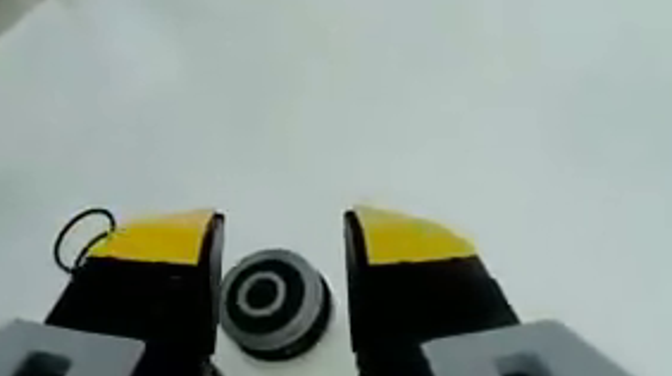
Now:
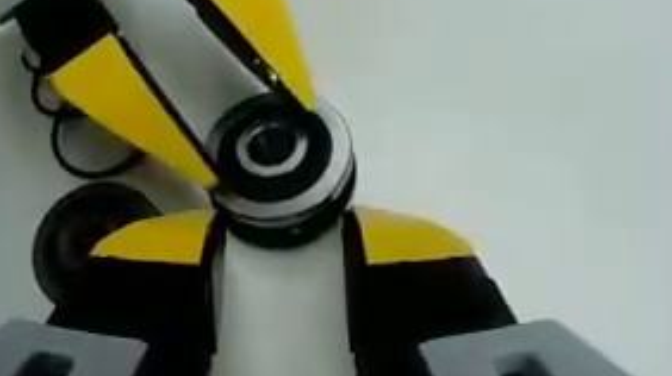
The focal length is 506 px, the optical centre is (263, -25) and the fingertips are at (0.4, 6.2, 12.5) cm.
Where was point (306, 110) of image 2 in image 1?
[283, 263]
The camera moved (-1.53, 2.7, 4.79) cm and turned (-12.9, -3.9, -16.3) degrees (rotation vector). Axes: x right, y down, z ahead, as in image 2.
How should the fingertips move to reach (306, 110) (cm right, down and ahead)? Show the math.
In image 1: (283, 263)
Lens distortion: too large to triangulate
Estimated depth ≈ 13.1 cm
Right of the camera = (x - centre x) · depth / focal length = (306 - 263) · 13.1 / 506 = 1.1 cm
Down from the camera = (y - centre y) · depth / focal length = (110 - (-25)) · 13.1 / 506 = 3.5 cm
Offset = (right, down, depth) - fingertips = (1.1, 3.5, 13.1) - (0.4, 6.2, 12.5) = (0.7, -2.7, 0.6) cm
Between the fingers? no
